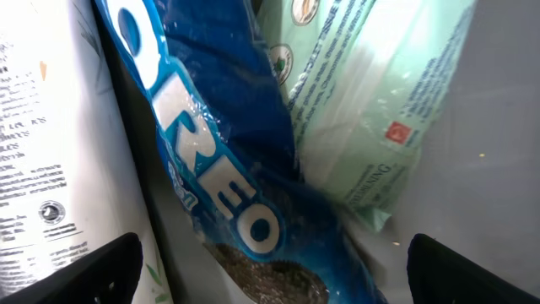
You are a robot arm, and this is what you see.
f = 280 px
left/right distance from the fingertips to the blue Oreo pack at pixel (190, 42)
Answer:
1.9 centimetres left.
